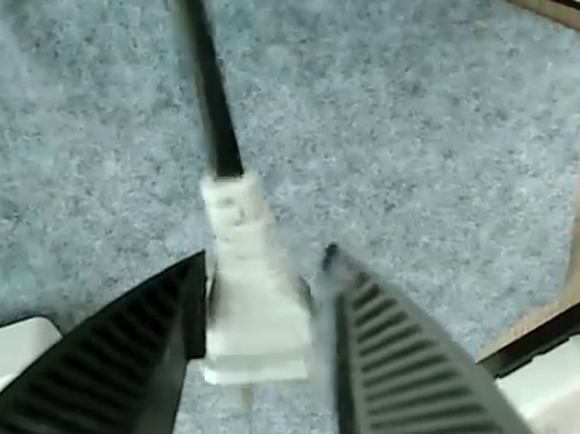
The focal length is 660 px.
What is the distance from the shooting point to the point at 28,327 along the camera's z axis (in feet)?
0.587

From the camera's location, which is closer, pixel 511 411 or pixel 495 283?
pixel 511 411

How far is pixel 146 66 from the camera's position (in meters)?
0.142

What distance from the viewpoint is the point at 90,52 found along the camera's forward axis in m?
0.137

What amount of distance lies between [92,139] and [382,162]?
0.072 m

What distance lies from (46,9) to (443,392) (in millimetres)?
102

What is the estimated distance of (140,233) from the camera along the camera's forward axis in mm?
172

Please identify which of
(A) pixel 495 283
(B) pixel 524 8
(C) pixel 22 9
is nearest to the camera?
(C) pixel 22 9

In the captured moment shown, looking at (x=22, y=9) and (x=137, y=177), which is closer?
(x=22, y=9)

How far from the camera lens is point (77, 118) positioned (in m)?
0.147

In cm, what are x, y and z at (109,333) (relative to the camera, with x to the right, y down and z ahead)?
(-2.9, 1.8, 10.5)

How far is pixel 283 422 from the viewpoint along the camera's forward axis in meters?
0.237

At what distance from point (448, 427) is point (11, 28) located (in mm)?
109

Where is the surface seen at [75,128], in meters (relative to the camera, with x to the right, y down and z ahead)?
(-0.049, -0.020, 0.148)

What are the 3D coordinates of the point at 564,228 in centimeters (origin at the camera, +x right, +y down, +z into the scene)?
(7.8, 0.3, 19.8)

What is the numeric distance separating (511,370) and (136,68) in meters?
0.169

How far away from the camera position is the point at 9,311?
0.592 feet

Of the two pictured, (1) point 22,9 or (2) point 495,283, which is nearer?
(1) point 22,9

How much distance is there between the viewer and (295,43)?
0.476ft

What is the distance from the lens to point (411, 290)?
20.4 centimetres

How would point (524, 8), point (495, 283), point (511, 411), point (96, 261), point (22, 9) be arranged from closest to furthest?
point (511, 411), point (22, 9), point (524, 8), point (96, 261), point (495, 283)

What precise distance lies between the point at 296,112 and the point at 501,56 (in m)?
0.049

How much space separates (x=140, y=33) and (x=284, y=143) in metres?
0.045
